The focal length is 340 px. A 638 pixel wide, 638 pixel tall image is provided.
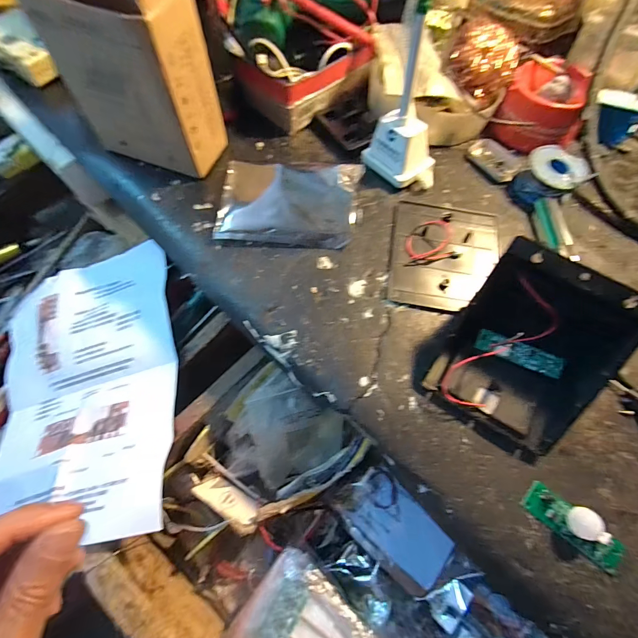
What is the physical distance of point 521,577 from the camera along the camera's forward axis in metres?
0.217

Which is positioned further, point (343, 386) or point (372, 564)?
point (372, 564)

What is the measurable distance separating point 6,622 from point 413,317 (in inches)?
11.08

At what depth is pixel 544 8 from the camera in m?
0.357

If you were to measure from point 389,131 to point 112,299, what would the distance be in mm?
338

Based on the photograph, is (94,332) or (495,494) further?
(94,332)

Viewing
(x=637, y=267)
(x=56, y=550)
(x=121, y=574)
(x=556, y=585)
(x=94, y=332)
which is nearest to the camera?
(x=56, y=550)

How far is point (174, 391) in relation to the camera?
323 mm

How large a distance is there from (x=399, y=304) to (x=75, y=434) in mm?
330

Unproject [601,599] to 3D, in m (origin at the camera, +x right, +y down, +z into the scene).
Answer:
(0.174, 0.173, 0.209)

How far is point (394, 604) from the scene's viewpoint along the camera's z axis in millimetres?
299

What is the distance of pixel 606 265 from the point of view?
0.304m

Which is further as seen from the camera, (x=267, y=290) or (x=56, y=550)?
(x=267, y=290)

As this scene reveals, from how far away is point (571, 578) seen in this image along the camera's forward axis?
0.699 ft

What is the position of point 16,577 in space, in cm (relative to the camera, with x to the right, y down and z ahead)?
(-13.3, 11.4, 14.9)

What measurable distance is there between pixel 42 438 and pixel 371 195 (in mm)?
408

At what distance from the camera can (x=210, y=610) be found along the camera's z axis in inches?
12.81

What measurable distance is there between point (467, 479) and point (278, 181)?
0.288 m

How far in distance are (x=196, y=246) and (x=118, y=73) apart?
0.449 feet

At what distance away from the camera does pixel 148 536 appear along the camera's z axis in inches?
13.20

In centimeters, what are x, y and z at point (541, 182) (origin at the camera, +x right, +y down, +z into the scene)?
(20.8, -12.8, 31.7)

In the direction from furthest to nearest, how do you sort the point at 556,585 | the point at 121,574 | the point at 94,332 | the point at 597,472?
1. the point at 94,332
2. the point at 121,574
3. the point at 597,472
4. the point at 556,585

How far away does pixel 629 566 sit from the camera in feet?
0.702
